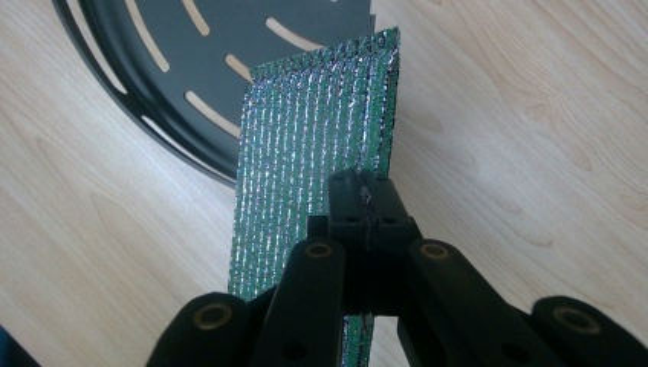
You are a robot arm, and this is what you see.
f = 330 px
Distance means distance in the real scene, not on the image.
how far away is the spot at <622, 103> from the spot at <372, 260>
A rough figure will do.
About 267 mm
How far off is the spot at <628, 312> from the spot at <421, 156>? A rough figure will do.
About 192 mm
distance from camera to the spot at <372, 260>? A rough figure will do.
About 80 mm
